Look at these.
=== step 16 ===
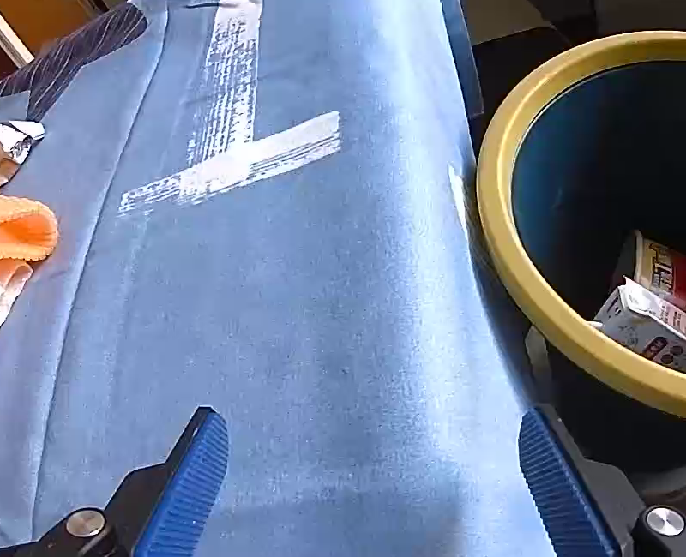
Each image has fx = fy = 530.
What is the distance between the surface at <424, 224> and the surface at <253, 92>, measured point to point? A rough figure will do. 14 cm
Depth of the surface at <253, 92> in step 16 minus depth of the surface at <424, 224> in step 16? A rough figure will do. 8 cm
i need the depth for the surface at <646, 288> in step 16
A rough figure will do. 27 cm
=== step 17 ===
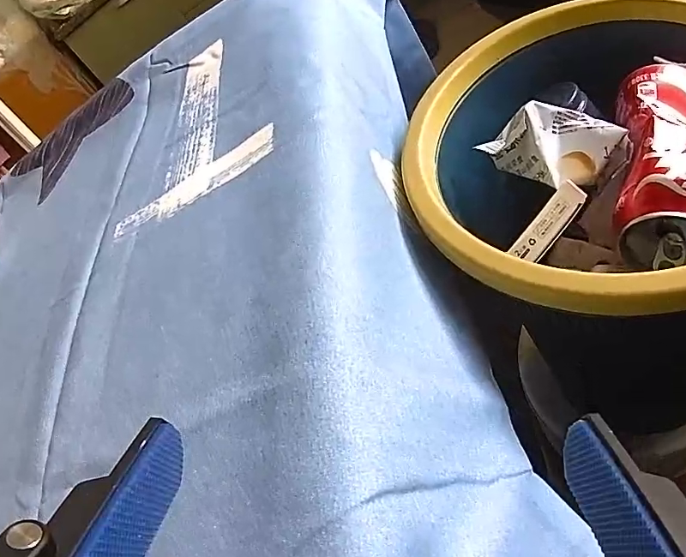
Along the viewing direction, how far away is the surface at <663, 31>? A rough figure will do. 26 cm
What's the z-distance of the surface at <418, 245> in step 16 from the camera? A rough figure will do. 17 cm
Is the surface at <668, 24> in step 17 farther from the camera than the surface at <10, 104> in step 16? No
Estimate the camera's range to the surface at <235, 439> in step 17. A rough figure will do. 16 cm
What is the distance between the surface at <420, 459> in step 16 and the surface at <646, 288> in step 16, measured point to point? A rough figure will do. 21 cm
